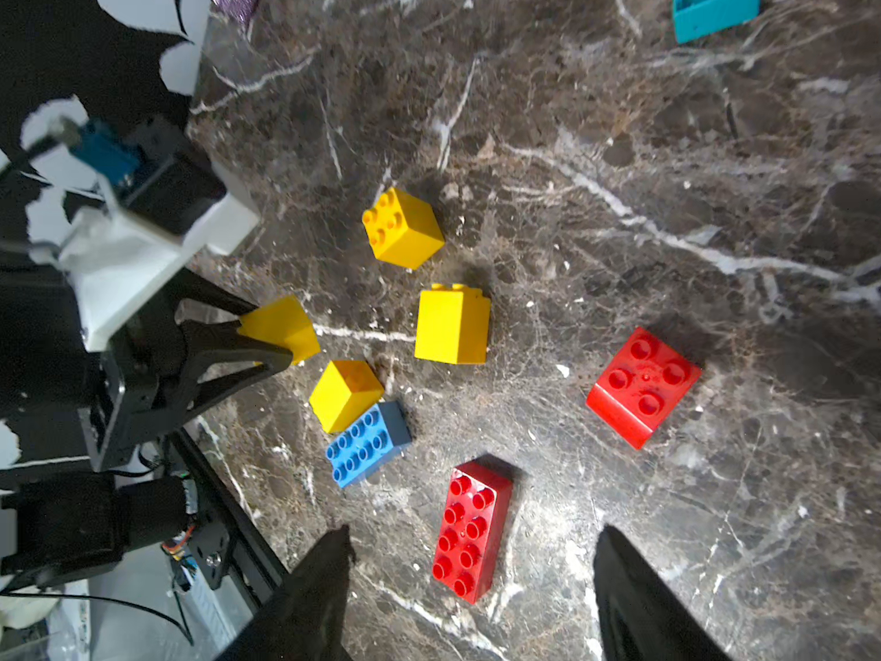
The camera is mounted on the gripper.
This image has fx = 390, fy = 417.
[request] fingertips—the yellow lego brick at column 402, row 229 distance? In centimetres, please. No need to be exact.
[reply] 18
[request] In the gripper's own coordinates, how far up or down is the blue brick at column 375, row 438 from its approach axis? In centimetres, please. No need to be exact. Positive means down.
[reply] 10
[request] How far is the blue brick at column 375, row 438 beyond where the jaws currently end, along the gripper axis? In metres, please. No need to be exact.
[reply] 0.14
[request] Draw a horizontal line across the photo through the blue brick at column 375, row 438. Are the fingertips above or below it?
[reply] below
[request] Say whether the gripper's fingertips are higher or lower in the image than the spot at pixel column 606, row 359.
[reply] lower
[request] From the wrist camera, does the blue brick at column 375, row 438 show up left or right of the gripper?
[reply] left
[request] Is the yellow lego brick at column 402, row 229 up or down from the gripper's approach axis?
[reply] up
